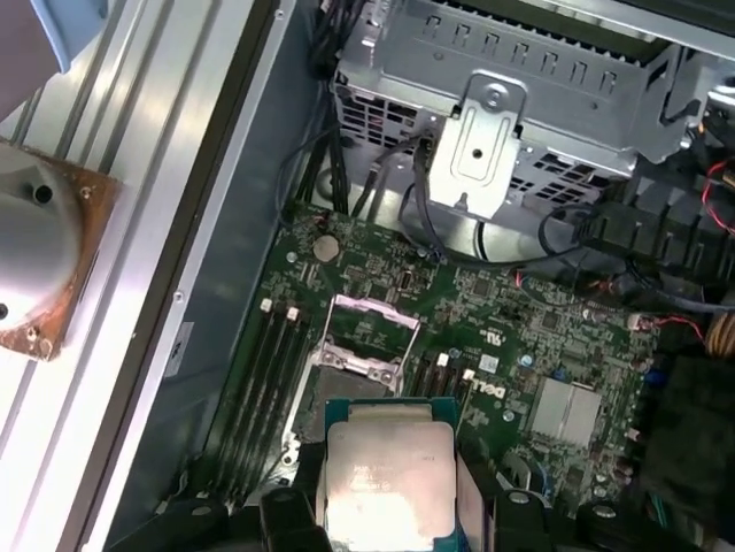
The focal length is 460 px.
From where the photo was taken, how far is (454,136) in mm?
275

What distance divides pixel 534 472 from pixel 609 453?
0.104 metres

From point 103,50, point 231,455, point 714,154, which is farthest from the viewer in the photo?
point 103,50

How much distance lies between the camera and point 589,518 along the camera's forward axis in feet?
0.338

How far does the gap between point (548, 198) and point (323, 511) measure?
11.91 inches

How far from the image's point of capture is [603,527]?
0.100m

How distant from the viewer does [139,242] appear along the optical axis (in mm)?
377

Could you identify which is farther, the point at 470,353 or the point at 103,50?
the point at 103,50

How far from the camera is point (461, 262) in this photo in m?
0.340

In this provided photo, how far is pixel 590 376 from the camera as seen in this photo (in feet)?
1.135

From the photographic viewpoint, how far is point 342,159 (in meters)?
0.365

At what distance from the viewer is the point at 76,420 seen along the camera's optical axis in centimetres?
36.7

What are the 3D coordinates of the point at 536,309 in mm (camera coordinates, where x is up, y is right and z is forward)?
(-22, 132, 350)

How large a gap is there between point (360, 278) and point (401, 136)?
0.110 metres

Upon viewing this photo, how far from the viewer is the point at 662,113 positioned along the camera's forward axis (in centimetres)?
24.3

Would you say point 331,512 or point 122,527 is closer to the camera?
point 331,512

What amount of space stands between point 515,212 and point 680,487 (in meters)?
0.217

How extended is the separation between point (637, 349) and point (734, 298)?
8.8 centimetres

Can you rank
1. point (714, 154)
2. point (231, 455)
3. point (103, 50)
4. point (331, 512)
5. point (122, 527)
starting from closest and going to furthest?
point (331, 512)
point (122, 527)
point (714, 154)
point (231, 455)
point (103, 50)

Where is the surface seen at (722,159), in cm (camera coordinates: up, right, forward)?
(7.1, 21.0, 26.4)

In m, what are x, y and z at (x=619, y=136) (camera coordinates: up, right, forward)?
(0.087, 0.154, 0.274)

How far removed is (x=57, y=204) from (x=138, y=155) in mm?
74

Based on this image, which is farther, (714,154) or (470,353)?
(470,353)
